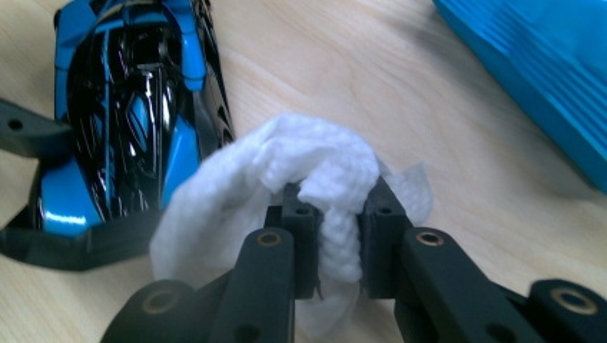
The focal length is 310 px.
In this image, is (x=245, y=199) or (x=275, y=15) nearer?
(x=245, y=199)

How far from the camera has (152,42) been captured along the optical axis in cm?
11.6

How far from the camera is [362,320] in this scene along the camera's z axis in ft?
0.328

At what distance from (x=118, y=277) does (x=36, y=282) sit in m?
0.033

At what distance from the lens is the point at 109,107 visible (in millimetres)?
105

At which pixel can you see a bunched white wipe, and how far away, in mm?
(287,177), 71 mm

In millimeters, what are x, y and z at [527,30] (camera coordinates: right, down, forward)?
(74, -46, 101)

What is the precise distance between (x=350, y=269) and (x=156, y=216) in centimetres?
5.9

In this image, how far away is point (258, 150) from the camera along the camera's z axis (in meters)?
0.073

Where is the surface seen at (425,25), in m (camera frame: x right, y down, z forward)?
(0.058, -0.070, 0.147)

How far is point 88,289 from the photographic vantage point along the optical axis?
0.114 m

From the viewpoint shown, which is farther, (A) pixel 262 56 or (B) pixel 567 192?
(A) pixel 262 56

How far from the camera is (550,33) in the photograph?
0.314ft

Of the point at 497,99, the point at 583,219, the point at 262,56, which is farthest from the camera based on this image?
the point at 262,56

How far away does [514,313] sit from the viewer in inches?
1.74

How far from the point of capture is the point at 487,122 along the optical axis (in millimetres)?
123

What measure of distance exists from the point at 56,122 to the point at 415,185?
11.4 cm

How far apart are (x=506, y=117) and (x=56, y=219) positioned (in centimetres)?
16.2
